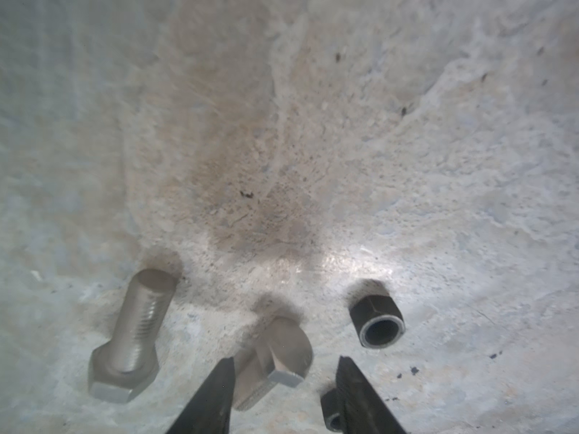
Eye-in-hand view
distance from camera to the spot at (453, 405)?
0.155 metres

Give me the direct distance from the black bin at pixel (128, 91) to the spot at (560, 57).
I can't find the black bin in this picture.

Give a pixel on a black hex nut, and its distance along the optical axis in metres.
(376, 319), 0.101 metres

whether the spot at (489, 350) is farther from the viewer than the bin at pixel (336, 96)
I can't see the bin here.

